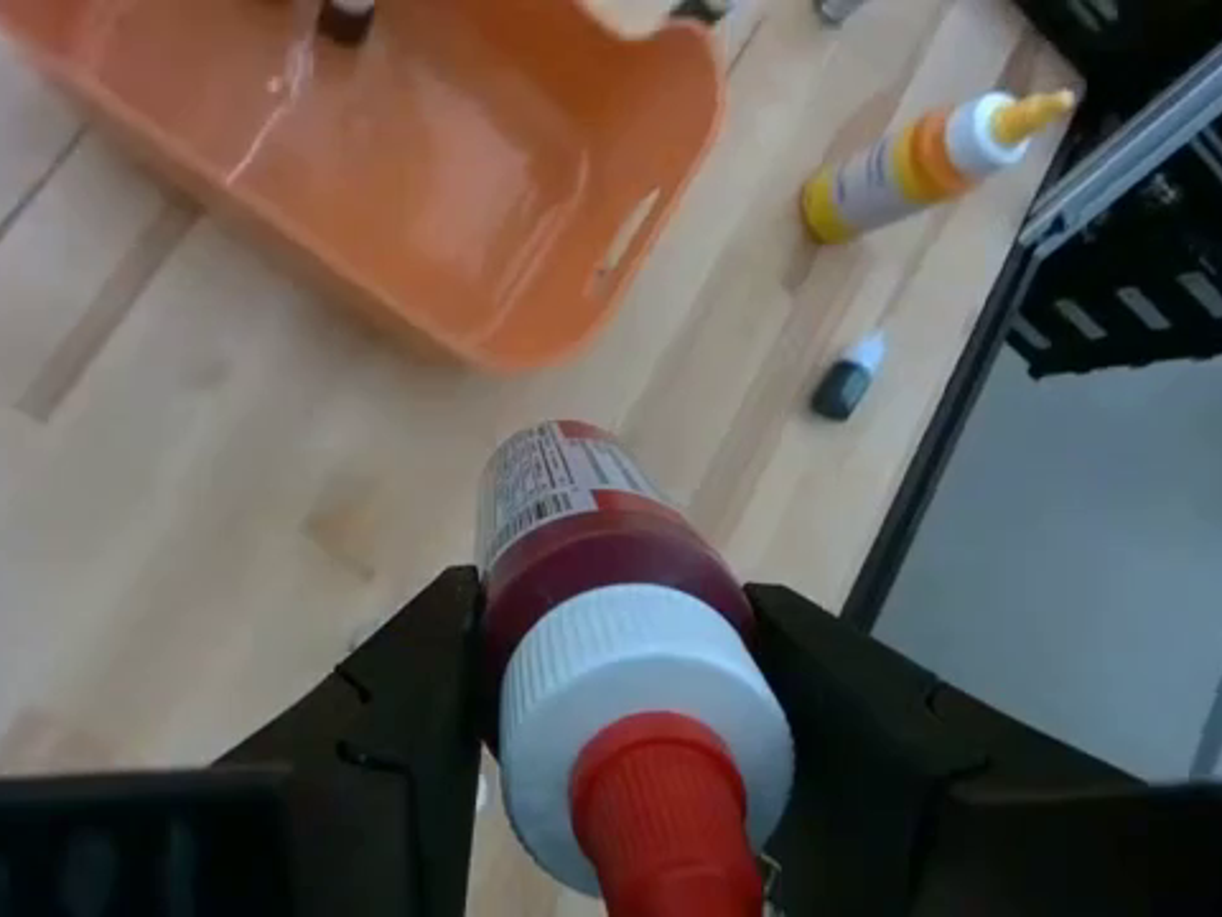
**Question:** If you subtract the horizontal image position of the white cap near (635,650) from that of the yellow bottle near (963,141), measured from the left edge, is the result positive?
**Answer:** yes

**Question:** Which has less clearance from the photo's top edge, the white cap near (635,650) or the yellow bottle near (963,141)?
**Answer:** the yellow bottle

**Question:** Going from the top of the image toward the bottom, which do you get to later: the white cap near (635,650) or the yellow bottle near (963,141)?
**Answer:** the white cap

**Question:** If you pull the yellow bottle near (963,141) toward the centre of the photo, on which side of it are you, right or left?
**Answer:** left

